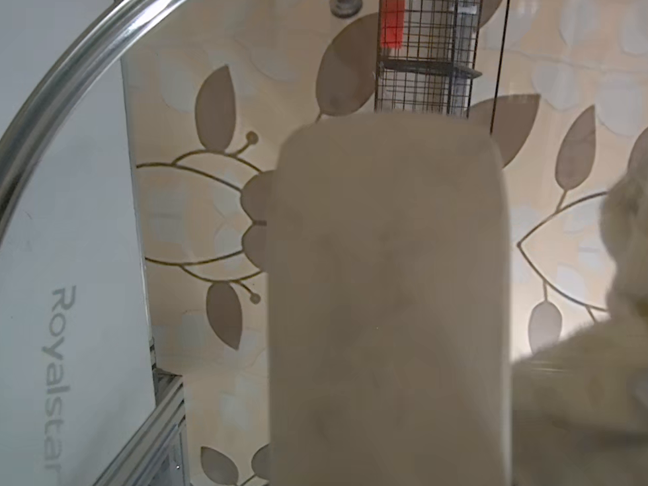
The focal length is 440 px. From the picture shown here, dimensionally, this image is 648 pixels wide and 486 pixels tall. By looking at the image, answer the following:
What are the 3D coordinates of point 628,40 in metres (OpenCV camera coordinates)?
(0.404, -0.252, 0.538)

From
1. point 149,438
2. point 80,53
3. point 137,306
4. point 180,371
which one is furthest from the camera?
point 180,371

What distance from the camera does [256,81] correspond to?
639 mm

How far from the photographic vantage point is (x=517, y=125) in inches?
22.88

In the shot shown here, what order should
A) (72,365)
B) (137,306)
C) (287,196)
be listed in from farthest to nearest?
(137,306)
(72,365)
(287,196)

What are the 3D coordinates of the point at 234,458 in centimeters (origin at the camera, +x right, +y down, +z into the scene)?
(-15.1, 35.7, 80.5)

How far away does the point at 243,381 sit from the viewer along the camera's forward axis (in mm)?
763

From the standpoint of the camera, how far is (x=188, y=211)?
0.698 meters

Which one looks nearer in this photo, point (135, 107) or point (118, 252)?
point (118, 252)

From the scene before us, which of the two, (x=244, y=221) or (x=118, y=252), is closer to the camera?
(x=118, y=252)

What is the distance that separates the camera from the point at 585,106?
1.851 feet

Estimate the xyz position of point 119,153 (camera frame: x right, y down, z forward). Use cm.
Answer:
(-23.8, -10.0, 57.8)

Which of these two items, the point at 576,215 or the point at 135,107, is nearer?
the point at 576,215

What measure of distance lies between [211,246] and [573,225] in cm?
54.4

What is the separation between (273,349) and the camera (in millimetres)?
72

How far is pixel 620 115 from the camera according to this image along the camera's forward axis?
560mm

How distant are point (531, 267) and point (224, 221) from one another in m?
0.468

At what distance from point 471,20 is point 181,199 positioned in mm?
465

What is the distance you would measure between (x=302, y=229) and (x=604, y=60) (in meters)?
0.648

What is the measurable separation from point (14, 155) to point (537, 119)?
1.951 feet

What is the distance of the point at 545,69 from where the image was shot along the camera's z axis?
560 millimetres

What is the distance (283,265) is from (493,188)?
1.42 inches

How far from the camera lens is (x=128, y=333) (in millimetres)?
620
